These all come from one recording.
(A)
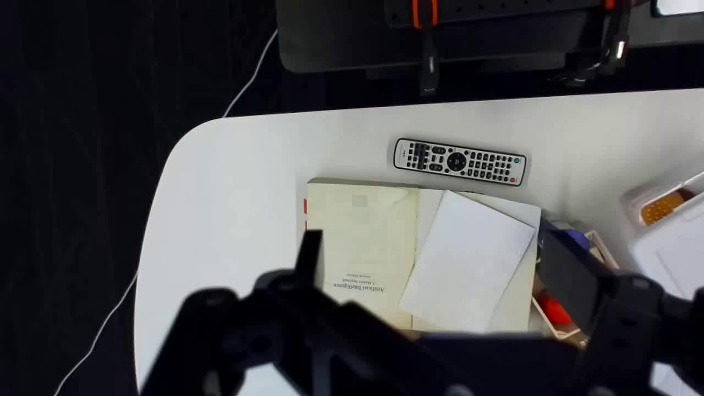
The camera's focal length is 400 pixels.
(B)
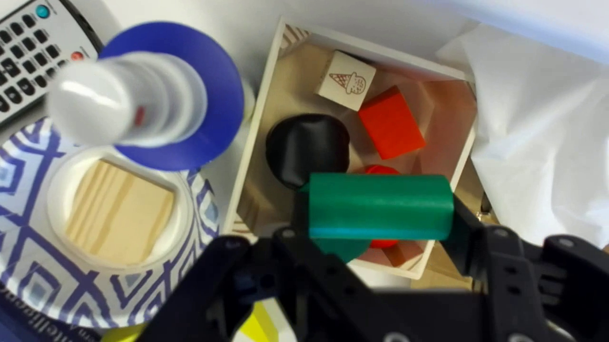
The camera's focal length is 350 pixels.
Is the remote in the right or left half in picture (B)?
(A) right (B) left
(B) left
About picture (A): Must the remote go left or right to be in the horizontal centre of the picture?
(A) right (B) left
(B) left
